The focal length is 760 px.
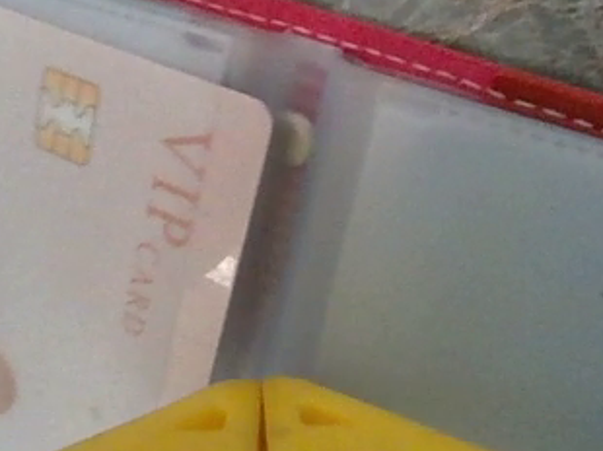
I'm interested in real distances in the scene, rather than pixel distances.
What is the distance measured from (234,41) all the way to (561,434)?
61 mm

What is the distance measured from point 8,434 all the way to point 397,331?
6.7cm

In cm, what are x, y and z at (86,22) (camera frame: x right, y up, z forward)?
(-2.8, 2.7, 9.6)

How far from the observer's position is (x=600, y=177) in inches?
3.27

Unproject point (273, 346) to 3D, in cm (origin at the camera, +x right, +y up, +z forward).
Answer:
(-0.4, -1.6, 10.5)

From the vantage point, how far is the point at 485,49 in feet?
0.276

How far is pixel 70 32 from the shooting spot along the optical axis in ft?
0.319

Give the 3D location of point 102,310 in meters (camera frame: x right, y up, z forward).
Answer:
(-0.028, -0.012, 0.108)

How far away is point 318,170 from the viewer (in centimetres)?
9.5

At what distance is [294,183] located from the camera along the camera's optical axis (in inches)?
3.78

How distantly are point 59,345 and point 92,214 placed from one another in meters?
0.022

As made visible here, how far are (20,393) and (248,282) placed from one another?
0.045 m

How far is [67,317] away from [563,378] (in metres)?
0.067

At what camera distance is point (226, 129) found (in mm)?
92

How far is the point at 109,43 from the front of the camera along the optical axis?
95 millimetres

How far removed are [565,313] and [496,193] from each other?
1.6 cm

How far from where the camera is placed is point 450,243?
0.091 meters

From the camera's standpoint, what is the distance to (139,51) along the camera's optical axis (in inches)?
3.71
